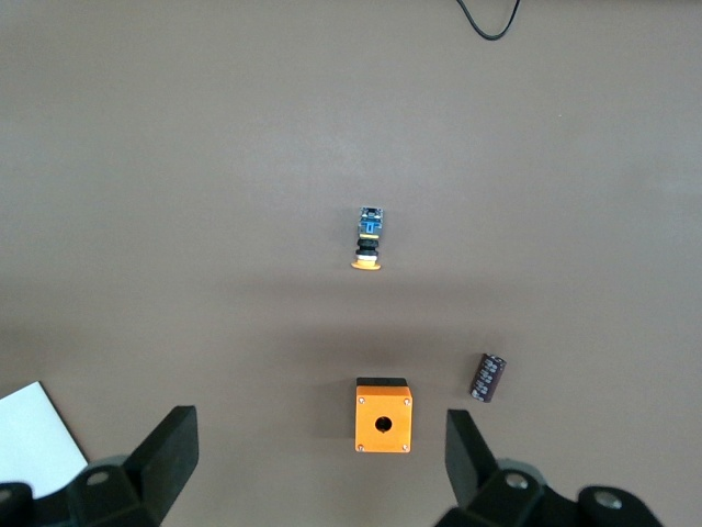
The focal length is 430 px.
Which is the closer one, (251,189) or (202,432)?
(251,189)

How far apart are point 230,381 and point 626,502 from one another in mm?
579

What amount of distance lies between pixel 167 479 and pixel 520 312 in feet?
1.81

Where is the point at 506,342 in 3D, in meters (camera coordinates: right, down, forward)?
(0.216, 0.109, 0.601)

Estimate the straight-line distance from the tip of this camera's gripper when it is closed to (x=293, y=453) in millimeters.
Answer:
516

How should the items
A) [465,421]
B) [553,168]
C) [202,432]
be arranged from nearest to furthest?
[465,421] < [553,168] < [202,432]

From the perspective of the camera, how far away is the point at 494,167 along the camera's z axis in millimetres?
569

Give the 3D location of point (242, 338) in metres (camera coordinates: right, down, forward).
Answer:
(-0.157, 0.104, 0.601)

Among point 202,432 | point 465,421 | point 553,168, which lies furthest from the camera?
point 202,432

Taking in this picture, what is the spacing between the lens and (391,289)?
59.1 centimetres

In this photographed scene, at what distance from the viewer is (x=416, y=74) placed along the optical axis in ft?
1.81

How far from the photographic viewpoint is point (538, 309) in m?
0.59

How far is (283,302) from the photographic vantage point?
0.59m

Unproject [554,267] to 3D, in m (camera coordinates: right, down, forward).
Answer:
(0.278, 0.003, 0.587)

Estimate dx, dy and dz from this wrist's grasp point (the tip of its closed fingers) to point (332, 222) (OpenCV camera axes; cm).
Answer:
(-1.8, -11.8, 41.5)

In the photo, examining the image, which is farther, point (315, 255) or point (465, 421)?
point (315, 255)

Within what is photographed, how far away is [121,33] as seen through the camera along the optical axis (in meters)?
0.55

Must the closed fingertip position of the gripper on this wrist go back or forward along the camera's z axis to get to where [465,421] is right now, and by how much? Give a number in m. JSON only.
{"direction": "back", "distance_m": 0.029}

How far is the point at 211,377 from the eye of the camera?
608 millimetres

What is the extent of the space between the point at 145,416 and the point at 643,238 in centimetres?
75.2

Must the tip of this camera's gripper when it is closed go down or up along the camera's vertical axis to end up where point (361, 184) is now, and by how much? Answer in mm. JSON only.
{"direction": "up", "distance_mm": 167}

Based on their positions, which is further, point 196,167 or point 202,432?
point 202,432

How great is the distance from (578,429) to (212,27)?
2.479ft

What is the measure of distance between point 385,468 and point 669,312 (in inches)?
18.30

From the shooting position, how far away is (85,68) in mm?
552

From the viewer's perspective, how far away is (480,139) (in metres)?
0.56

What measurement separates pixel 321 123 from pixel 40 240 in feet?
1.39
